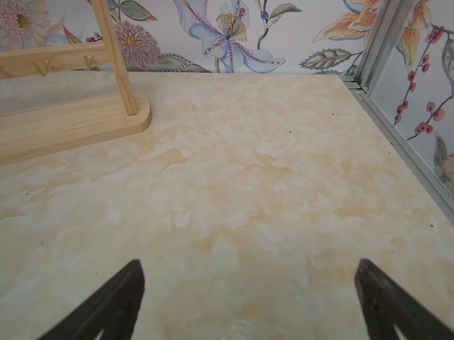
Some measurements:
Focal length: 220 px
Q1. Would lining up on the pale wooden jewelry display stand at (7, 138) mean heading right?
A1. nope

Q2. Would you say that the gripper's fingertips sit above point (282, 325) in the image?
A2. Yep.

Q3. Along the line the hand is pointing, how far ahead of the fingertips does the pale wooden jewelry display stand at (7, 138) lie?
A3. Looks like 16.2 cm.

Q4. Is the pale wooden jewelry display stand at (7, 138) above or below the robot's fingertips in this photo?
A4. In the photo, the pale wooden jewelry display stand at (7, 138) is above the robot's fingertips.

